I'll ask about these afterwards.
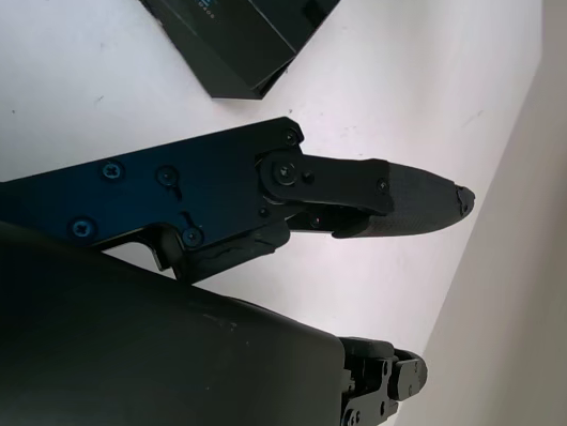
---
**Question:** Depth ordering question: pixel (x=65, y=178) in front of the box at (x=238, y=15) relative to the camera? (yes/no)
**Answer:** yes

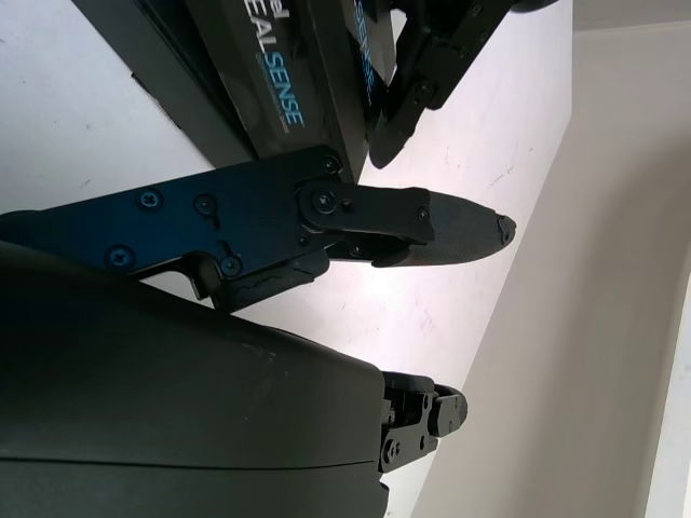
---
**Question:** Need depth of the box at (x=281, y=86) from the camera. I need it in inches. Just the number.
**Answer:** 6.2

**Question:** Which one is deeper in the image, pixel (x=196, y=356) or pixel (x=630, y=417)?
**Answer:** pixel (x=630, y=417)

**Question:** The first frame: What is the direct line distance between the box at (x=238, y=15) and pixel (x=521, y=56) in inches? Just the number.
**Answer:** 24.4

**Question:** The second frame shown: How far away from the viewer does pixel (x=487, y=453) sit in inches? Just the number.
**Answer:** 29.2

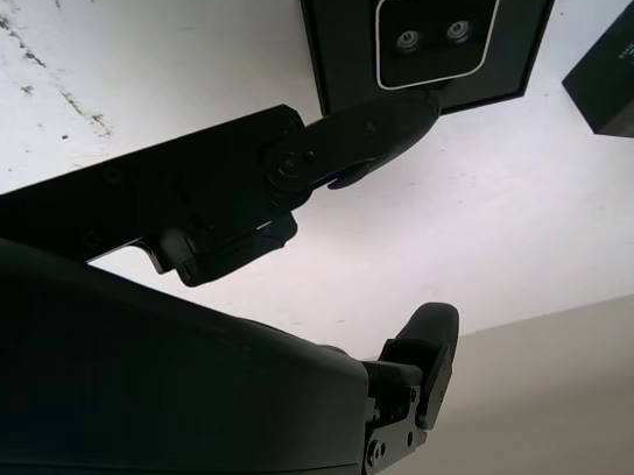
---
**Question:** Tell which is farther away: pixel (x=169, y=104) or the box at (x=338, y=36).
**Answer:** pixel (x=169, y=104)

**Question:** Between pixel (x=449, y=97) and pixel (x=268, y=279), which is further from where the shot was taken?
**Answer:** pixel (x=268, y=279)

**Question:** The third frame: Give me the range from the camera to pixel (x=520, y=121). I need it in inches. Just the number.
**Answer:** 9.9

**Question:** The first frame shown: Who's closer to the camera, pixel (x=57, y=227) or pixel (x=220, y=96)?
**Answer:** pixel (x=57, y=227)

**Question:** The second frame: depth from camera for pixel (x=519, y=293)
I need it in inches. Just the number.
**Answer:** 32.0

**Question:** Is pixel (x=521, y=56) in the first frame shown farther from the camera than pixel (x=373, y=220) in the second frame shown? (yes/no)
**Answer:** yes

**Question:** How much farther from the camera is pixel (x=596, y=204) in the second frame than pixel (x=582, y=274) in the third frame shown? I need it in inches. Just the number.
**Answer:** 15.1

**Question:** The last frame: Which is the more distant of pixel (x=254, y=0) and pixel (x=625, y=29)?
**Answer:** pixel (x=625, y=29)

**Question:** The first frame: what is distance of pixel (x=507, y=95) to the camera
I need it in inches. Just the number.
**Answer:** 25.0

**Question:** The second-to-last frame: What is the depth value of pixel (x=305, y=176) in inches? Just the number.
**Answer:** 3.4

